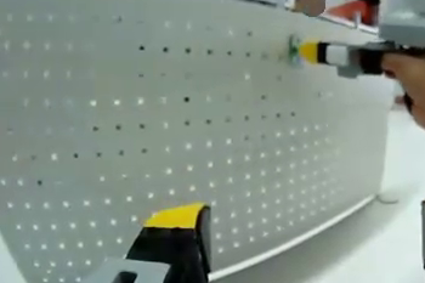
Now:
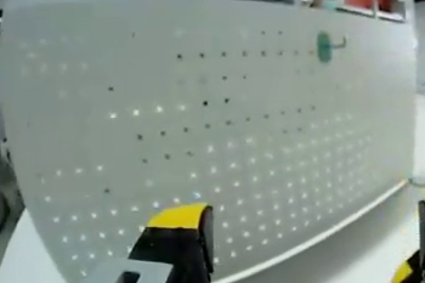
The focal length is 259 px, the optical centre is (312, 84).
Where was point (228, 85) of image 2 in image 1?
[210, 83]
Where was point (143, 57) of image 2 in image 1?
[127, 46]
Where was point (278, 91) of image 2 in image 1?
[258, 94]
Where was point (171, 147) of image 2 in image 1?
[149, 141]
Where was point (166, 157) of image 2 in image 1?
[143, 151]
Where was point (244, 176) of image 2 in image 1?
[220, 177]
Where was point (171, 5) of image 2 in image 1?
out of view
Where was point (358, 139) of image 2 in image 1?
[334, 148]
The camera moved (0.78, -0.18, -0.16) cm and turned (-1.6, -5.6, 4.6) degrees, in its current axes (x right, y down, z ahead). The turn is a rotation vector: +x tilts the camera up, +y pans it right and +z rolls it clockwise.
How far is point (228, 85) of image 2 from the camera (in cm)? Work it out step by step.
In image 1: (210, 83)
Lens distortion: too large to triangulate
Estimated depth ≈ 28.1 cm
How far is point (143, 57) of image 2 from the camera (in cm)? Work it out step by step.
In image 1: (127, 46)
Lens distortion: too large to triangulate
Estimated depth ≈ 21.7 cm
